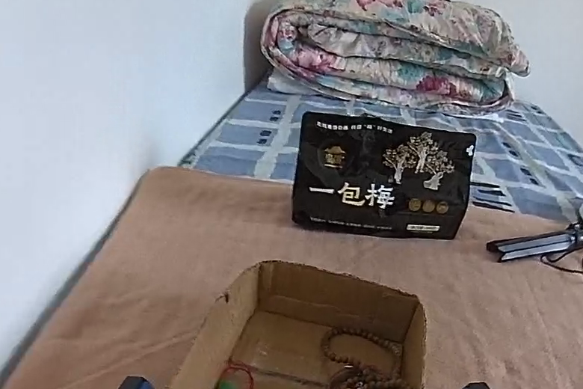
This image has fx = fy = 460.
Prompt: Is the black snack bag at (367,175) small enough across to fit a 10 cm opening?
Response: Nope

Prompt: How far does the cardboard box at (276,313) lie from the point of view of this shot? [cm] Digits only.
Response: 45.6

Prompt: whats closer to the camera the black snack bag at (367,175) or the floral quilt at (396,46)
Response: black snack bag

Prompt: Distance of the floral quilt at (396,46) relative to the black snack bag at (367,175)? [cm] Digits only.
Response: 72.3

